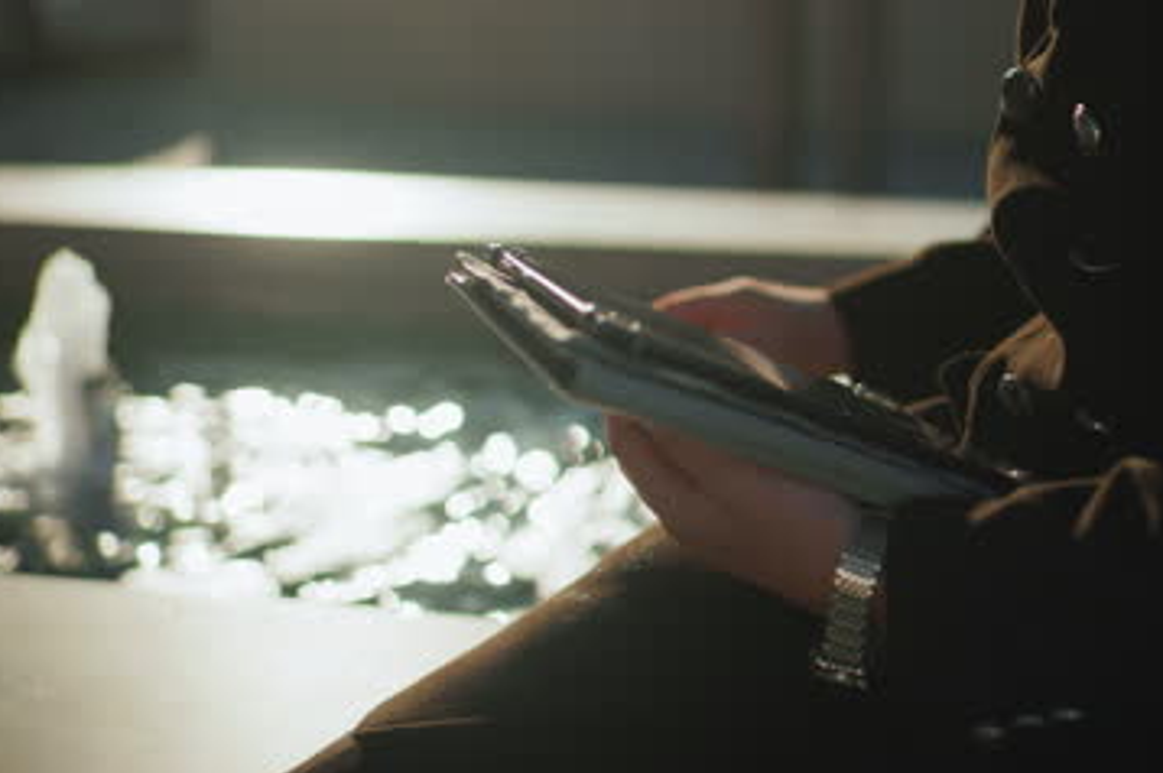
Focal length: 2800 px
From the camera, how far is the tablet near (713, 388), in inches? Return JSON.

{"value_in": 40.0}

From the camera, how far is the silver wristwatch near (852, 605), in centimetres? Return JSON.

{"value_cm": 103.4}

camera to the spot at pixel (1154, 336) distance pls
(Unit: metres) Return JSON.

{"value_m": 1.061}

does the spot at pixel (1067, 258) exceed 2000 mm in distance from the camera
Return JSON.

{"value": false}

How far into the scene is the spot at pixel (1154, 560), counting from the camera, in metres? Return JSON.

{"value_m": 0.986}

